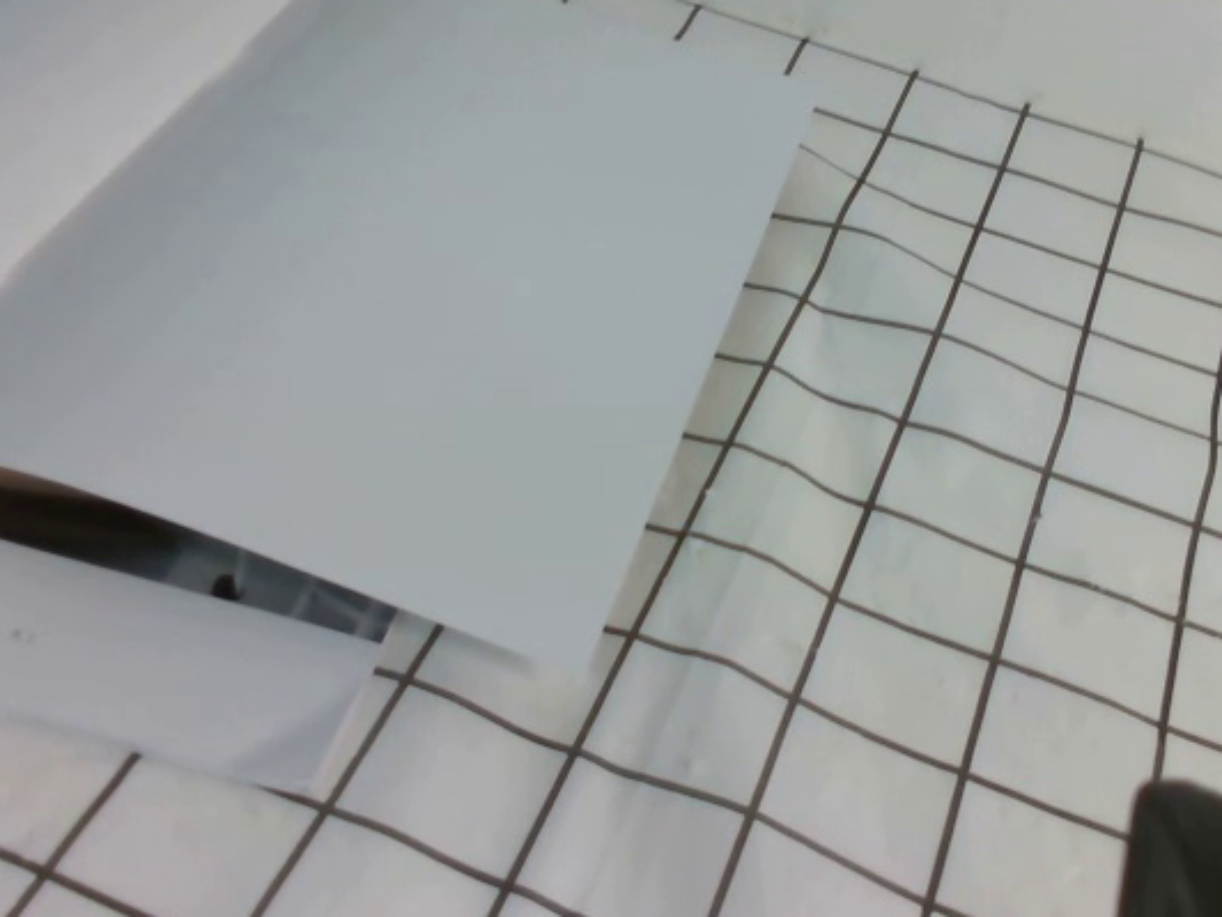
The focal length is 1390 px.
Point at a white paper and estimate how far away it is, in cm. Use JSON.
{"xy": [380, 329], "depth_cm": 40.7}
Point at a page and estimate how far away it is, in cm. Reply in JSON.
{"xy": [83, 31], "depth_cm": 48.3}
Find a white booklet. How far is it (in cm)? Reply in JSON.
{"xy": [343, 274], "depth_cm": 41.9}
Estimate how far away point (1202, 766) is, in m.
0.374
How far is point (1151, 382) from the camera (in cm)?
47.2
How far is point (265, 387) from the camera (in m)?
0.384
